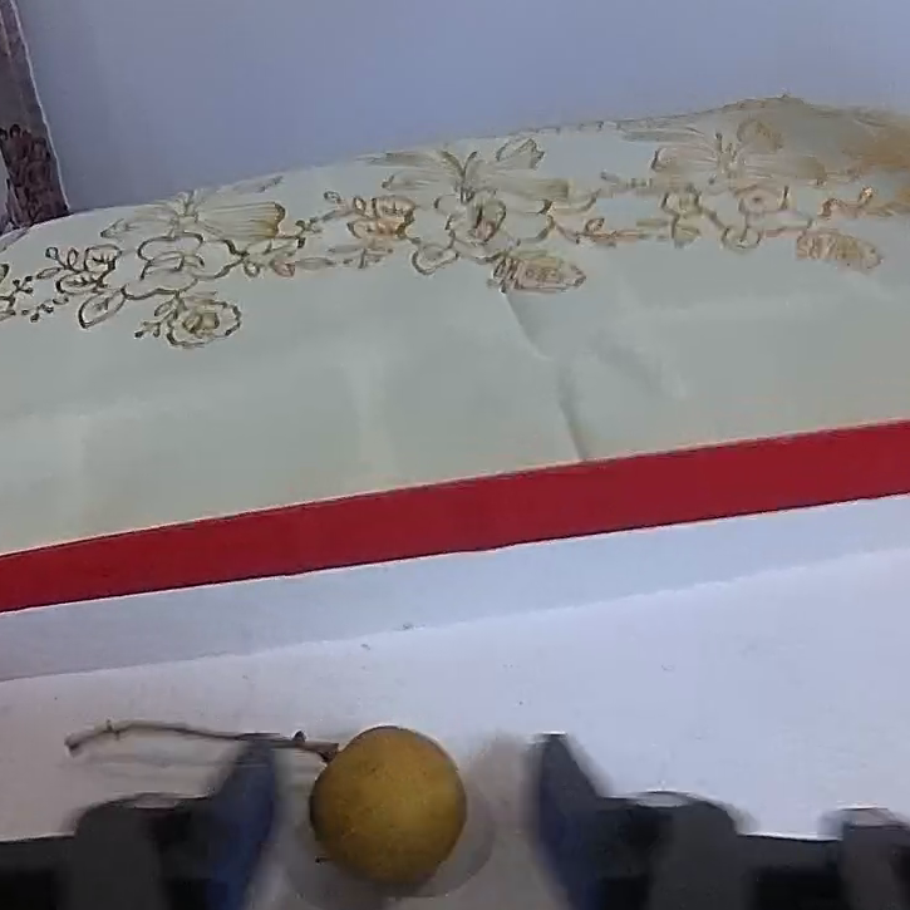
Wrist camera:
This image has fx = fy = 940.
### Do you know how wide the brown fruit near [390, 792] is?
1.0 inches

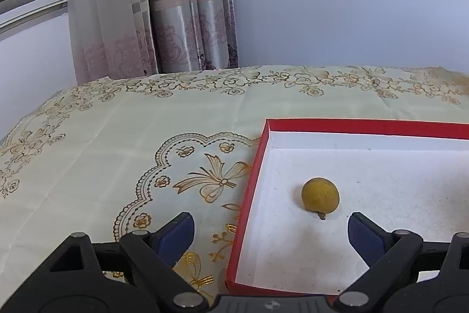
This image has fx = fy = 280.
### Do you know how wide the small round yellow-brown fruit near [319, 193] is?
1.3 inches

